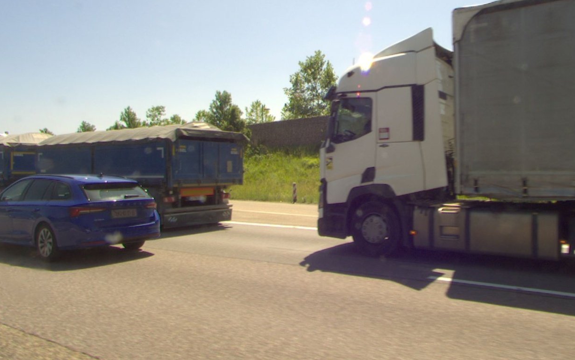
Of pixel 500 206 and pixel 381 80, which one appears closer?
pixel 500 206

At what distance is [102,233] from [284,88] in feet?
127

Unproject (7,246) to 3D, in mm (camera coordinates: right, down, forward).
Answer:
(-5697, 1293, 10290)

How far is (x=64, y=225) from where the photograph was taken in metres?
8.08

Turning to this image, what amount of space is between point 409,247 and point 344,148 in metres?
2.08

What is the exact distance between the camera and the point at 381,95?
313 inches

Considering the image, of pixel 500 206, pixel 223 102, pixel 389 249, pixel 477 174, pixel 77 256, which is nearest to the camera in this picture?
pixel 477 174

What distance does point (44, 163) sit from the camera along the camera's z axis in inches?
622

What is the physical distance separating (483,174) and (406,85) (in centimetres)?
201

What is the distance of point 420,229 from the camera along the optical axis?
7485 mm

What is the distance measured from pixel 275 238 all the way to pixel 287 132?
2722 centimetres

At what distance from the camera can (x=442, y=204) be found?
7.56 metres

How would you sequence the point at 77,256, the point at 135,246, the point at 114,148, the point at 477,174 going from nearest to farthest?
1. the point at 477,174
2. the point at 77,256
3. the point at 135,246
4. the point at 114,148

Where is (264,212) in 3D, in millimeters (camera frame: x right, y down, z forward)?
(-848, 1192, 18070)

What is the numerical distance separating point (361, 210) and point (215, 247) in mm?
3228

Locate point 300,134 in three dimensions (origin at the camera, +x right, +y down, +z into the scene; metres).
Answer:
(1.12, -3.47, 36.30)

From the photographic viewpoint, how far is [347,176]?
8393 millimetres

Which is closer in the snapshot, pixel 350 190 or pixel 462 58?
pixel 462 58

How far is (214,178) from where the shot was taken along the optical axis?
1296 centimetres

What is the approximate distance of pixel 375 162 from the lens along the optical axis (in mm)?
8004

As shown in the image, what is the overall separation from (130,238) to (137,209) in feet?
1.69

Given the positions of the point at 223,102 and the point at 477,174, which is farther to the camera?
the point at 223,102

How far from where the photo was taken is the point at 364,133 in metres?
8.26
